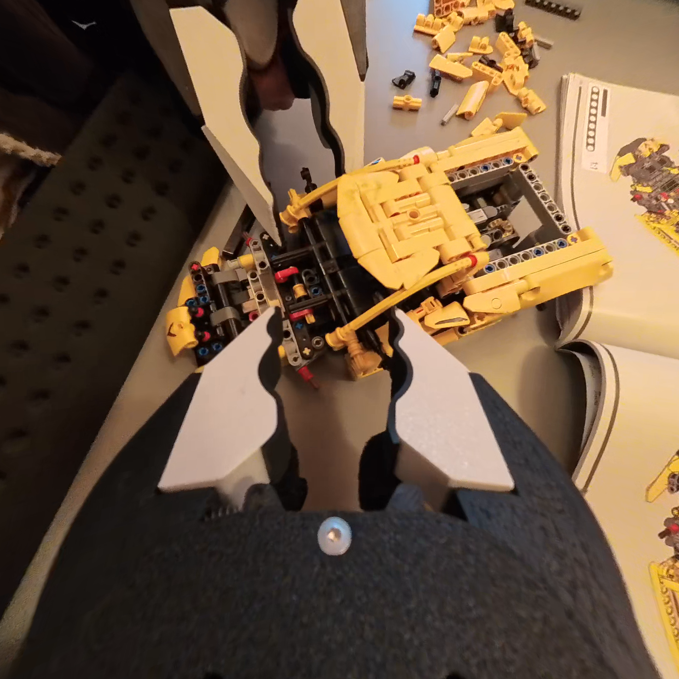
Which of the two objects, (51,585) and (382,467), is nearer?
(51,585)

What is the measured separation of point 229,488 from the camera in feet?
0.206

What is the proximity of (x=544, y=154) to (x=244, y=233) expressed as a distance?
258mm

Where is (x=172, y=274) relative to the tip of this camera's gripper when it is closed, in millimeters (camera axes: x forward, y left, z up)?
(46, 116, 30)

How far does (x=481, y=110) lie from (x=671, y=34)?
0.755ft

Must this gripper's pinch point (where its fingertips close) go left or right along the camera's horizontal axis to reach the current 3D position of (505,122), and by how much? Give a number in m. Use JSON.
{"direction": "right", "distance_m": 0.143}

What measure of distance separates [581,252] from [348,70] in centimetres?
15.8

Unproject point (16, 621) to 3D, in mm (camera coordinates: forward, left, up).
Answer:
(148, 168, -146)

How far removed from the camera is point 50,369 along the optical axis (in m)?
0.162

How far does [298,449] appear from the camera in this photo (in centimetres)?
17.4

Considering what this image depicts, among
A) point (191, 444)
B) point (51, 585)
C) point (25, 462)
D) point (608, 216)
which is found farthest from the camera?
point (608, 216)

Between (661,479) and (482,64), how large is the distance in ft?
1.137

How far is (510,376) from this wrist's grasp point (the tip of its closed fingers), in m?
0.127

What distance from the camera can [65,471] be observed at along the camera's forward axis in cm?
16.1

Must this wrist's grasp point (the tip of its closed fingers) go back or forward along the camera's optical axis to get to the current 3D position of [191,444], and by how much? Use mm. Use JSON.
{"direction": "back", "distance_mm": 83}

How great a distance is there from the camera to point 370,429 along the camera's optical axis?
0.179 meters

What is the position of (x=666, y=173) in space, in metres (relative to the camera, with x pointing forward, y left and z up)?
(0.233, -0.267, 0.136)

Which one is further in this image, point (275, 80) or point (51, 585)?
point (275, 80)

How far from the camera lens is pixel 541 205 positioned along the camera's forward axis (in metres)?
0.176

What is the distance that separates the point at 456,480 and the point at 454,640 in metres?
0.027

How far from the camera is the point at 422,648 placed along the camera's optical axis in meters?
0.038

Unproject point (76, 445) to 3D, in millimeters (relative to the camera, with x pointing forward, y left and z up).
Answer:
(165, 152, -61)

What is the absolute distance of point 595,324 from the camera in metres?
0.179

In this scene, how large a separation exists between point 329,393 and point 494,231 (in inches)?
5.81

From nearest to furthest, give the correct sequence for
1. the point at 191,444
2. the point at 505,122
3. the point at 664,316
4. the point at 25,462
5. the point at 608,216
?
the point at 191,444
the point at 25,462
the point at 664,316
the point at 608,216
the point at 505,122

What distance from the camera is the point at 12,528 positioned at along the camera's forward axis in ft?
0.484

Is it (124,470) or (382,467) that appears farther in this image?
(382,467)
